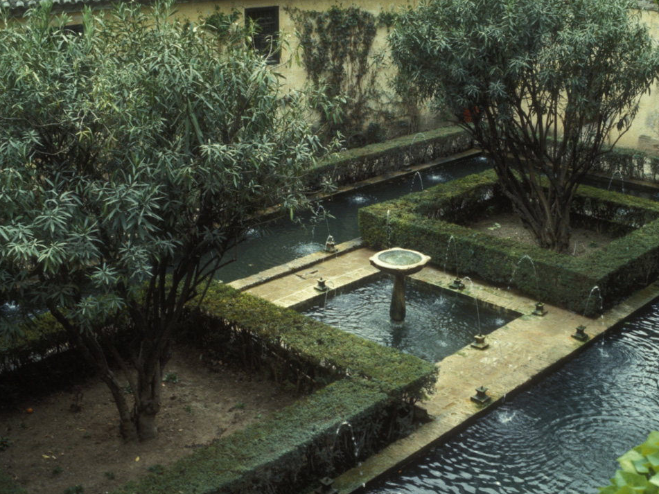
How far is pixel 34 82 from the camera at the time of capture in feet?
20.3

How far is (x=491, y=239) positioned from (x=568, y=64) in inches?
107

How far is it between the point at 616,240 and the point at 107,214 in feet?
27.4

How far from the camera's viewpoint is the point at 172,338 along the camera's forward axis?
9.34 m

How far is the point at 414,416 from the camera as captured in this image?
8317 millimetres

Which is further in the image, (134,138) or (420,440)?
(420,440)

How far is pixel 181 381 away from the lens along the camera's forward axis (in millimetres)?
8925

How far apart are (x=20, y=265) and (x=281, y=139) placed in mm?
2296

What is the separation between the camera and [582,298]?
10.5 metres

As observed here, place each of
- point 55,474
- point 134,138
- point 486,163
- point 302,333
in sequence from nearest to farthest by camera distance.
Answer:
1. point 134,138
2. point 55,474
3. point 302,333
4. point 486,163

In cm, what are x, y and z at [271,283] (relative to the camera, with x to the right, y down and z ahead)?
(-84, 54, 1178)

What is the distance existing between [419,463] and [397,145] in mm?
10770

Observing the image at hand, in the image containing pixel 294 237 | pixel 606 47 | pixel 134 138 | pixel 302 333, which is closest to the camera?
pixel 134 138

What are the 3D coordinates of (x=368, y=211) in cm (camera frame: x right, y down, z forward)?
(63, -57, 1296)

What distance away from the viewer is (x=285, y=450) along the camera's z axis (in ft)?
22.3

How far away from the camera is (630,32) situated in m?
11.2

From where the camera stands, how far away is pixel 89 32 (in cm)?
664

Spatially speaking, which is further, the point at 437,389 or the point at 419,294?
the point at 419,294

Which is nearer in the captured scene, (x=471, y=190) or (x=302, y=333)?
(x=302, y=333)

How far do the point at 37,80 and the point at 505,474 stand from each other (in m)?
5.24

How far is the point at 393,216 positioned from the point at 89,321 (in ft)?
23.1

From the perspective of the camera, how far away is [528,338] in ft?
32.6

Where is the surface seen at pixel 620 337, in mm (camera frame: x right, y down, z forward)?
(3702, 1146, 10072)
